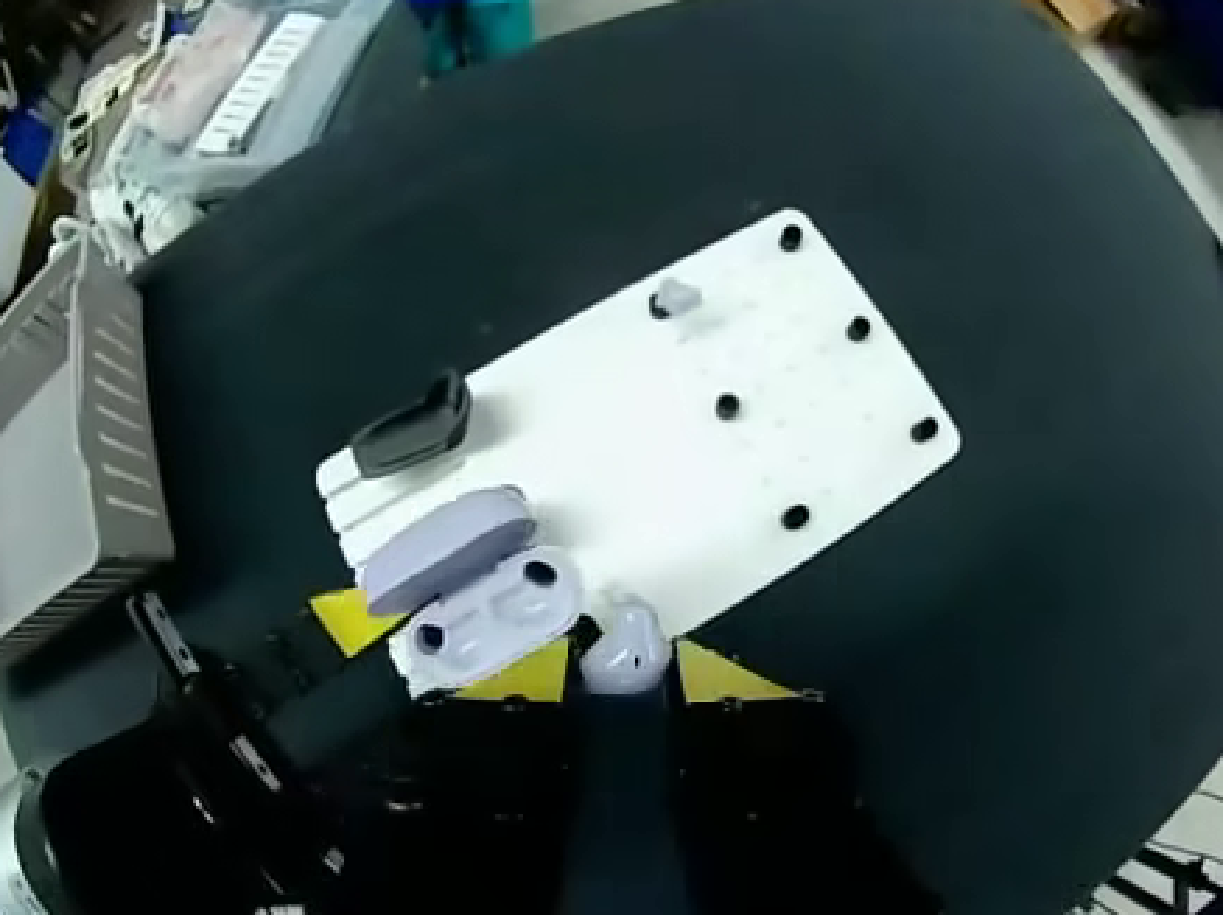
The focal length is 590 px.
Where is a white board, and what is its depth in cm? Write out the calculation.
Position in the image: (664, 499)
Edge pixels: (553, 328), (723, 611)
Span in pixels = √((723 - 553)² + (611 - 328)²) = 330 px
True span ≈ 15.9 cm
Distance from the camera = focal length × true span / span in pixels = 590 × 15.9 / 330 = 28.4 cm
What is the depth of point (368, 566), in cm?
12.9
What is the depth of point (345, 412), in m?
0.30
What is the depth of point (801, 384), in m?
0.28
